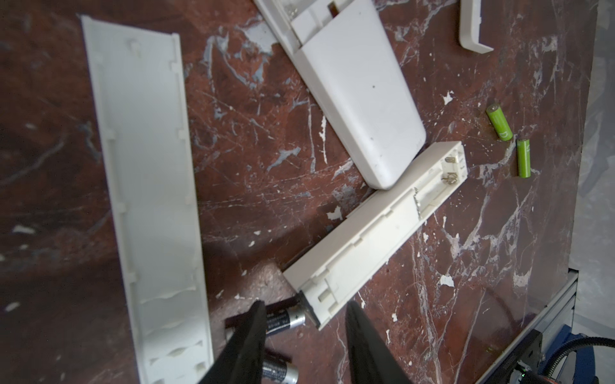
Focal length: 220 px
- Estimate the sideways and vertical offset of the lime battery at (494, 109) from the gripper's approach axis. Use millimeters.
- 183 mm to the right; 60 mm up
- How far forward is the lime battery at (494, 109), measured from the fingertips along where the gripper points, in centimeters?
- About 15.3 cm
